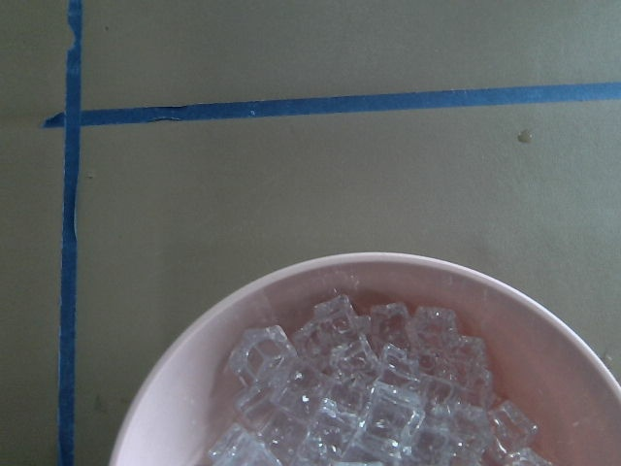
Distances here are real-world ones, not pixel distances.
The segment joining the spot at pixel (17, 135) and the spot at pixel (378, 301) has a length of 9.7 inches.
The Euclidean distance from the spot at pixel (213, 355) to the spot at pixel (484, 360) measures 5.1 inches.
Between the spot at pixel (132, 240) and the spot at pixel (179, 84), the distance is 4.0 inches.
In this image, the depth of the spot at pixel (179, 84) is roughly 11.0 inches.
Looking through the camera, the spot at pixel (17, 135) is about 11.2 inches away.
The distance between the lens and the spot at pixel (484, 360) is 8.6 inches.
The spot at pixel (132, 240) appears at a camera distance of 10.8 inches.
